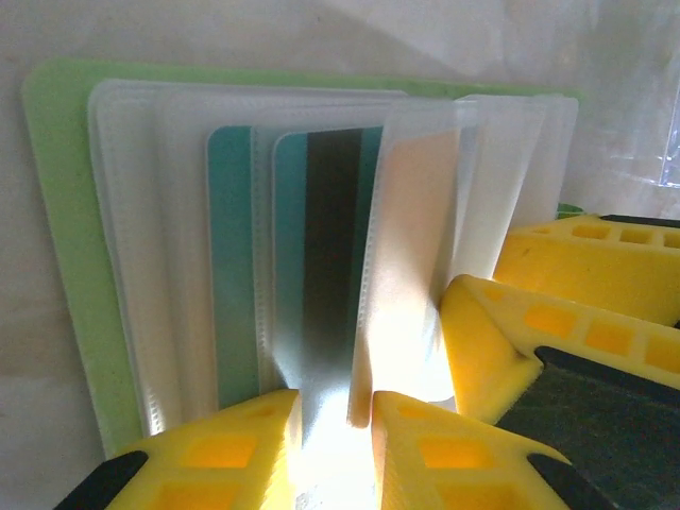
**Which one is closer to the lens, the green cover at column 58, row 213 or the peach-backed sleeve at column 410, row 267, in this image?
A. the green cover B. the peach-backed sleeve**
A.

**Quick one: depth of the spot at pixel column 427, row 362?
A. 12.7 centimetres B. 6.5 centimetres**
A.

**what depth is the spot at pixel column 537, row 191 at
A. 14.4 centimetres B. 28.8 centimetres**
A.

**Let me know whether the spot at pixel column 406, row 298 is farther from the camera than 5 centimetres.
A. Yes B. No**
A.

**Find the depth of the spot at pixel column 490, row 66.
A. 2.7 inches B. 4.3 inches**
B.

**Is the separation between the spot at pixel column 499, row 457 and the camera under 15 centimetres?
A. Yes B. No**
A.

